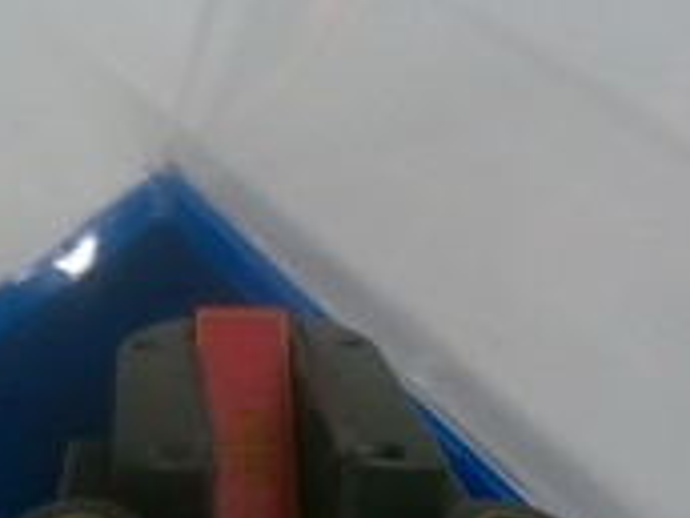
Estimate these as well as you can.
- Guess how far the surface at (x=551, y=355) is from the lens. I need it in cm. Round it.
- About 19cm.
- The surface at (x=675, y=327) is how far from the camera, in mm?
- About 194mm.
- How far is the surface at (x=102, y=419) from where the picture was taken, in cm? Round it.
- About 15cm.
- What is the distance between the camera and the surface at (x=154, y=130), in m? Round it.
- About 0.21m.
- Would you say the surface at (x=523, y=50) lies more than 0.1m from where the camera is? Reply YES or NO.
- YES.
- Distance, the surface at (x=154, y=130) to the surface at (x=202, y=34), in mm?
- About 33mm.
